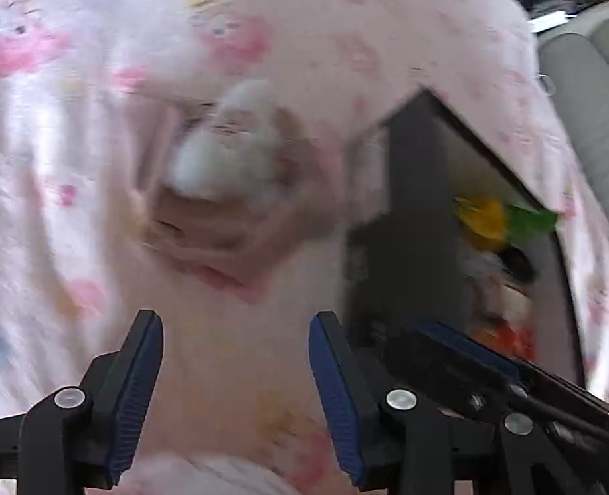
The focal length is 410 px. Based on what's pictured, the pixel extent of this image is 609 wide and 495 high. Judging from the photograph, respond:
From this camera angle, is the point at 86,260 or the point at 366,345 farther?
the point at 366,345

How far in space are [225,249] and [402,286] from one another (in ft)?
0.426

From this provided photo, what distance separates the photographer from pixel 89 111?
246 mm

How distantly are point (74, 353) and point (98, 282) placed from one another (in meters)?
0.046

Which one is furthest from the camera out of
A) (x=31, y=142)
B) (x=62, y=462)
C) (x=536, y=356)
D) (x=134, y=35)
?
(x=536, y=356)

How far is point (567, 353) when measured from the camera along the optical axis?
408mm

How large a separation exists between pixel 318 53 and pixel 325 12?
10.1cm

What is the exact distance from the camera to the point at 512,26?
1.017 metres

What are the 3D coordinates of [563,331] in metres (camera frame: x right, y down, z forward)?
(0.325, 0.106, 0.426)

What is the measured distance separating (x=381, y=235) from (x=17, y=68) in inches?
12.08

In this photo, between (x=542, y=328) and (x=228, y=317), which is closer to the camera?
(x=228, y=317)

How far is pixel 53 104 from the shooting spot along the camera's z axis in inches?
8.96

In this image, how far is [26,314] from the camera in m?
0.182

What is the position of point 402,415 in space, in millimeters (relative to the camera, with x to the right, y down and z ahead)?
(21, 35, 78)

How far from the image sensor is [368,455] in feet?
0.238

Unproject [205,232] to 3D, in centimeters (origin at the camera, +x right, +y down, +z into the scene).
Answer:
(-6.7, -1.0, 27.1)

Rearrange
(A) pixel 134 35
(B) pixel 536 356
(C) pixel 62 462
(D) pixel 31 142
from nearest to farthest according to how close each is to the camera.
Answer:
(C) pixel 62 462 < (D) pixel 31 142 < (A) pixel 134 35 < (B) pixel 536 356

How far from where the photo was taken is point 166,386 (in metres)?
0.227

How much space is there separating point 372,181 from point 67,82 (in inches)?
10.59

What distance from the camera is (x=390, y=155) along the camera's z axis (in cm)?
35.6

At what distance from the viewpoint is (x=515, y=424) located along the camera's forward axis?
0.077 meters

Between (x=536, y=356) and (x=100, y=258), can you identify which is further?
(x=536, y=356)

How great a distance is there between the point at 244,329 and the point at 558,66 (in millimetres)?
1491
